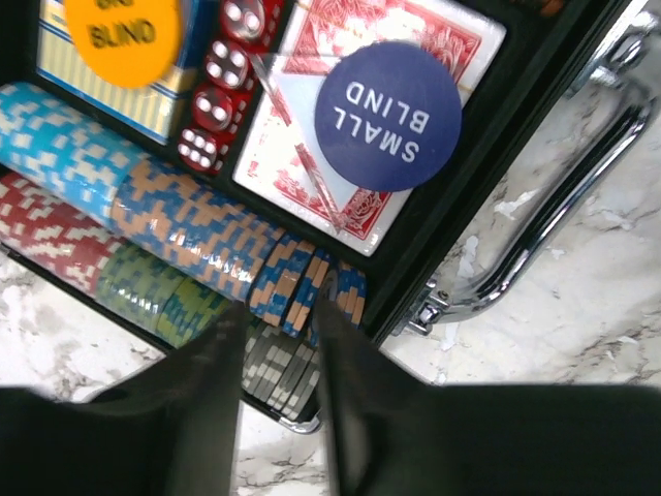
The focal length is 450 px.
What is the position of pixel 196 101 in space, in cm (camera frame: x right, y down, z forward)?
(-5.2, -5.7, 17.1)

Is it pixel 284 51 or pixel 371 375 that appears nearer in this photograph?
pixel 371 375

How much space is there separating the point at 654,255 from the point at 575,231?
0.095 ft

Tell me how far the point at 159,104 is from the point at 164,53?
0.077 feet

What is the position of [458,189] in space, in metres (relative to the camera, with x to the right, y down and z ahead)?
(0.040, -0.018, 0.142)

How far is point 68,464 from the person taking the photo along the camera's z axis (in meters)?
0.037

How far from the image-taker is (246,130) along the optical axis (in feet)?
0.575

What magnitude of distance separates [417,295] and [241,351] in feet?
0.258

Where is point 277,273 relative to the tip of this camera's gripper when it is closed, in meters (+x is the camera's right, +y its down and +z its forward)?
(-0.006, -0.011, 0.025)

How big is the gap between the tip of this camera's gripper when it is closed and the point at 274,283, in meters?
0.027

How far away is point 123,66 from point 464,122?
0.124m

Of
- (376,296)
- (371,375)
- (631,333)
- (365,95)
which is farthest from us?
(631,333)

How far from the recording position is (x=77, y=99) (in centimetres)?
18.6

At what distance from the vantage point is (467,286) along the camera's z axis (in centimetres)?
20.0

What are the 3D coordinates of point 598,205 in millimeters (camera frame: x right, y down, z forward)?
(101, -16, 173)

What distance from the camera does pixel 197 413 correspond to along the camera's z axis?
0.226 feet

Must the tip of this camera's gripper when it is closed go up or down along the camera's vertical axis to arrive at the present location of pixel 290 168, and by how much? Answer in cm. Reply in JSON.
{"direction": "up", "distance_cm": 5.1}

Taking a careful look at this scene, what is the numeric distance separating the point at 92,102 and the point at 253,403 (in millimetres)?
157

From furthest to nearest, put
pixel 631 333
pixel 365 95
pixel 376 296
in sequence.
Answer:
pixel 631 333, pixel 376 296, pixel 365 95

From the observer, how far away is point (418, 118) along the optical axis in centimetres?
14.2

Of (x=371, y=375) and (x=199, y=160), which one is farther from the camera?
(x=199, y=160)

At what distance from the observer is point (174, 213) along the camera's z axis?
17.5 centimetres

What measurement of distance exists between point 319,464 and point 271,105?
0.222 meters

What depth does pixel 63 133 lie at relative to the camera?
0.178 meters

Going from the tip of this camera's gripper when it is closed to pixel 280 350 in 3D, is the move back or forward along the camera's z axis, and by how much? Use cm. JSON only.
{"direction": "forward", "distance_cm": 4.7}

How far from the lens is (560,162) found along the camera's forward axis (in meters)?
0.171

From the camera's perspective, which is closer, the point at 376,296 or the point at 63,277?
the point at 376,296
